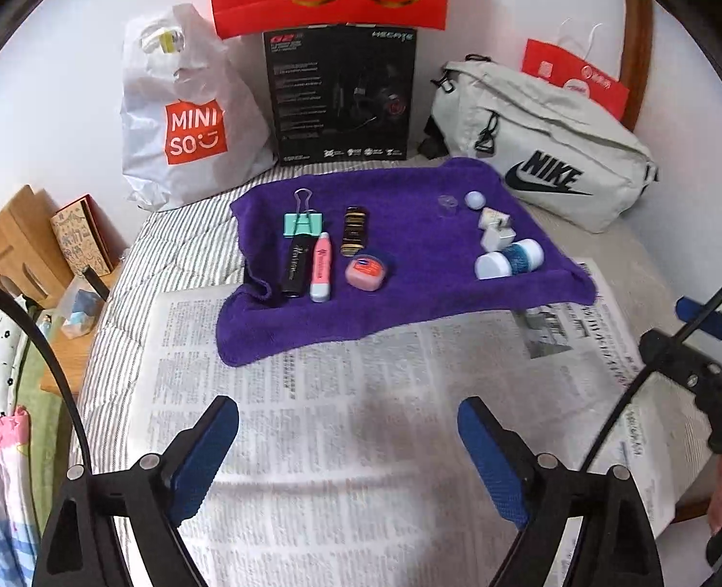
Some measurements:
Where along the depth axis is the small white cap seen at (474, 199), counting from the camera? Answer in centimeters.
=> Roughly 34.9 cm from the viewpoint.
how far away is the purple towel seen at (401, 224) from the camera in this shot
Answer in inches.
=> Estimated at 13.4 in.
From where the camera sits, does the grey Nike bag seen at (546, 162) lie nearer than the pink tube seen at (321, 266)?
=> no
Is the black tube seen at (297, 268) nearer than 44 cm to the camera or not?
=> yes
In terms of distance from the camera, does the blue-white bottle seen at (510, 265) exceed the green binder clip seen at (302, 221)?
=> no
